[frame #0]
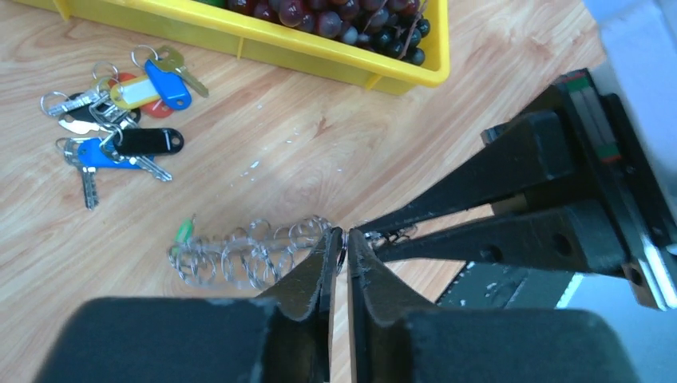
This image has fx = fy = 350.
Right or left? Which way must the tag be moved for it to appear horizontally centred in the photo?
right
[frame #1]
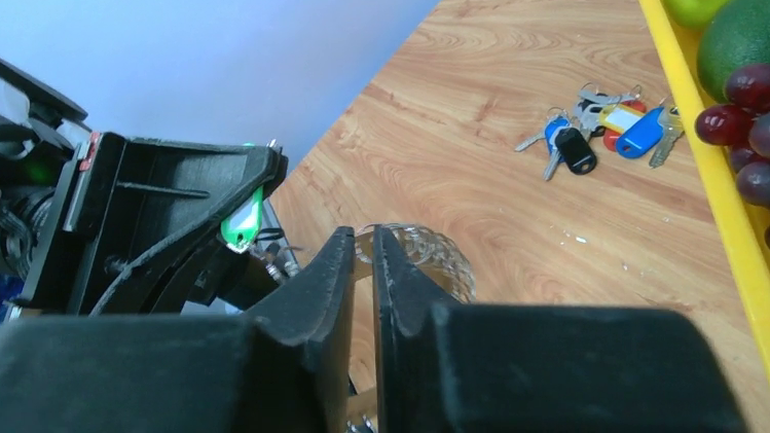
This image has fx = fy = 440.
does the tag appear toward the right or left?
right
